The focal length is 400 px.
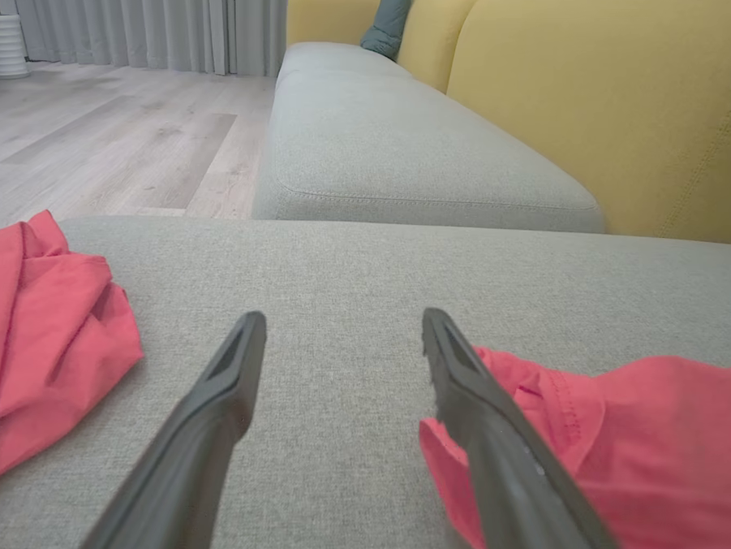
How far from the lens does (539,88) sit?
0.938 meters

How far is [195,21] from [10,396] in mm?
3770

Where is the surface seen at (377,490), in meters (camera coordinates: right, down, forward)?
(0.005, 0.096, 0.173)

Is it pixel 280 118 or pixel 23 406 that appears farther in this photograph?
pixel 280 118

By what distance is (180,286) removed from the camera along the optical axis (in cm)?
27.9

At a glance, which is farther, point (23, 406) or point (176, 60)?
point (176, 60)

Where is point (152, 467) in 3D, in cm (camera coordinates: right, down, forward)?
(-3.4, 3.1, 6.0)

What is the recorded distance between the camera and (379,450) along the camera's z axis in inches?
7.42

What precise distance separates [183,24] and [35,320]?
374.9cm

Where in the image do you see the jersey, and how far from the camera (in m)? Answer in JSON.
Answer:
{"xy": [674, 448], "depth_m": 0.152}

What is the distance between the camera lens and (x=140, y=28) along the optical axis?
305.6cm

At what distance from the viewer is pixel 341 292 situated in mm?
290

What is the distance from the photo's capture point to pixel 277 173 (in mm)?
615

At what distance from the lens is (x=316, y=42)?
8.231ft

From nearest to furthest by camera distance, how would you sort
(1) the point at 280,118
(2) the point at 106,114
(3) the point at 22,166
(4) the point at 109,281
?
1. (4) the point at 109,281
2. (1) the point at 280,118
3. (3) the point at 22,166
4. (2) the point at 106,114

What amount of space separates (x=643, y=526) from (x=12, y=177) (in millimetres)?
1726

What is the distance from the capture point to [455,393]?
0.262 ft

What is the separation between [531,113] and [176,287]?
94.3 cm
